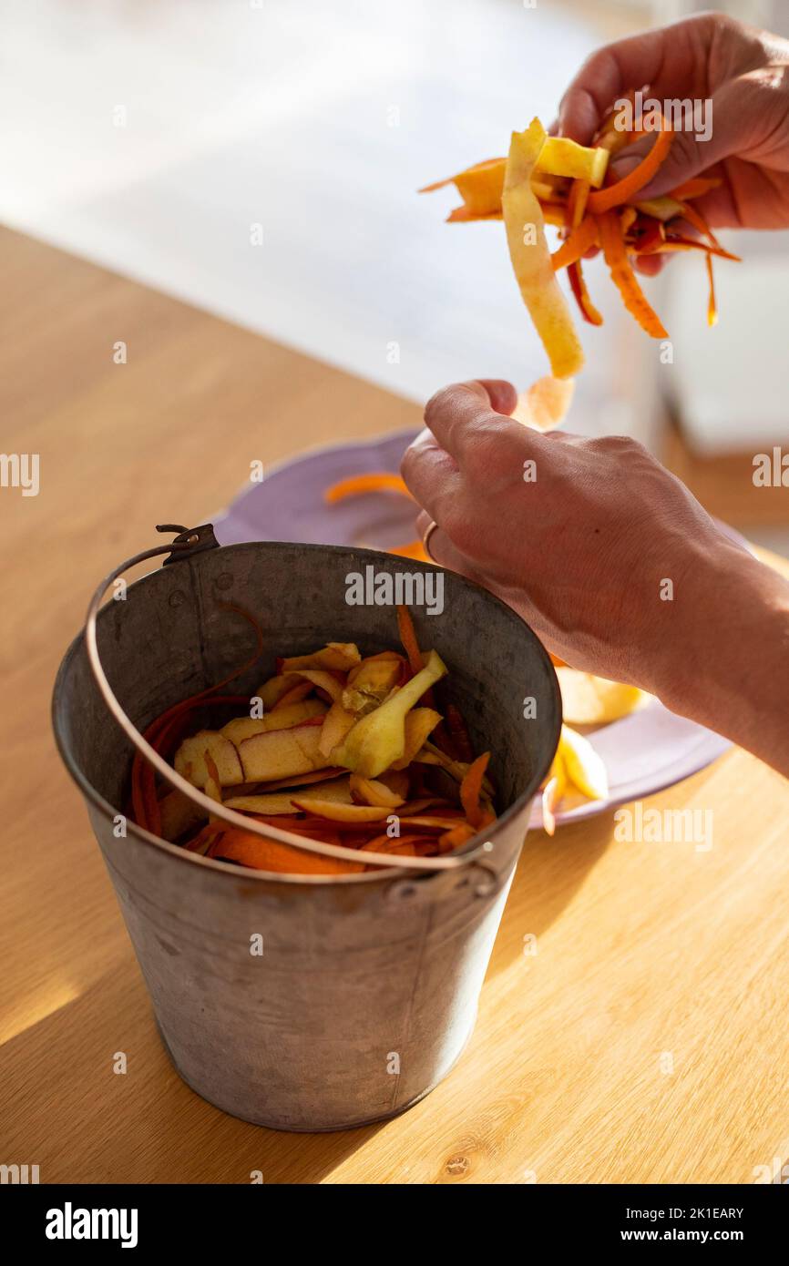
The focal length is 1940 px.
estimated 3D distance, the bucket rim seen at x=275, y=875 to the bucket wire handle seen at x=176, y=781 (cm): 4.4
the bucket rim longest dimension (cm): 15.5
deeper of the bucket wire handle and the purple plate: purple plate
